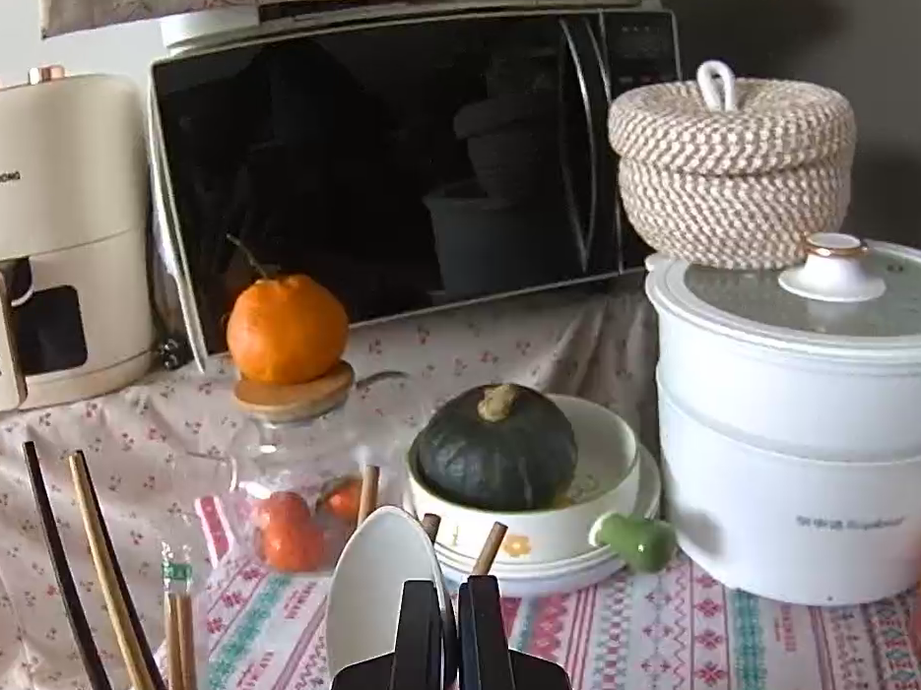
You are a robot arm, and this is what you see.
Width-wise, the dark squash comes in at 11 cm.
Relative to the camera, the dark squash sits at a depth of 44 cm.
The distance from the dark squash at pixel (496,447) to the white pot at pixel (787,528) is 18 cm.
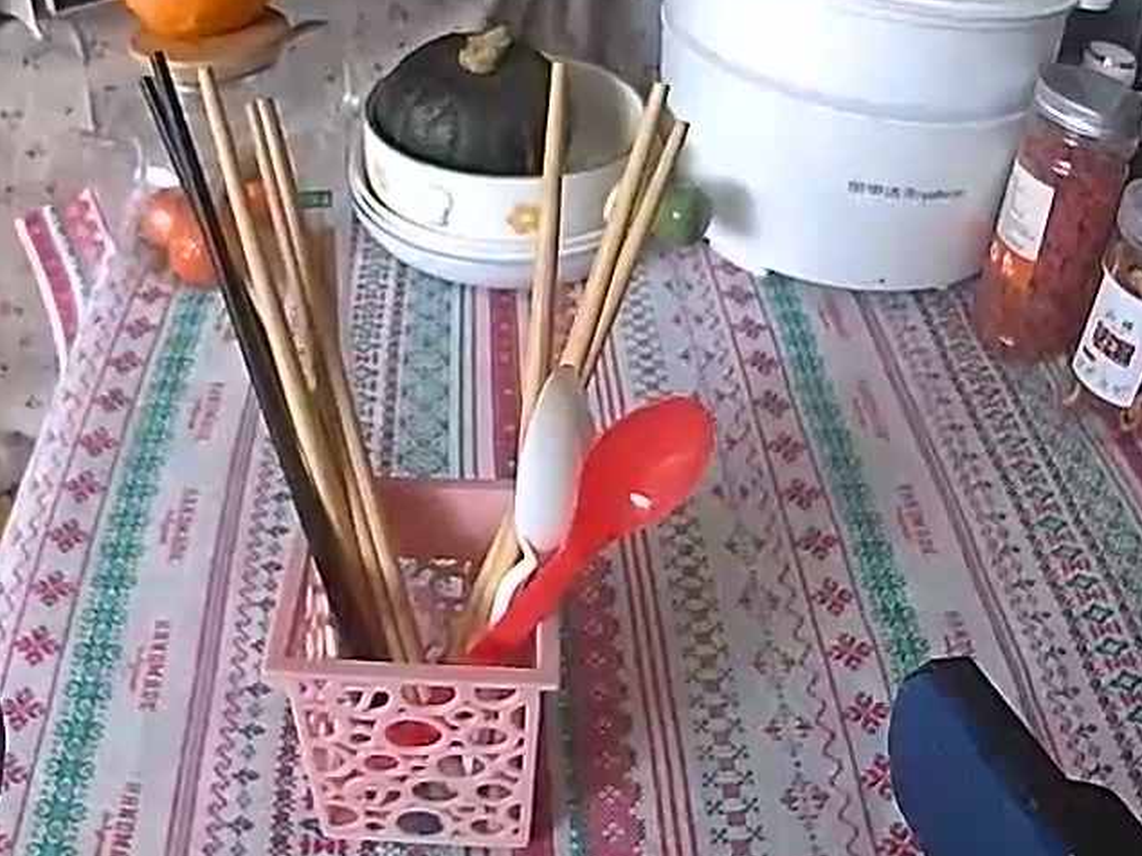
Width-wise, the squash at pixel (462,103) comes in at 9 cm.
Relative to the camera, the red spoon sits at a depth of 27 cm.
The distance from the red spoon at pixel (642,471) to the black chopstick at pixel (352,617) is 10 cm.
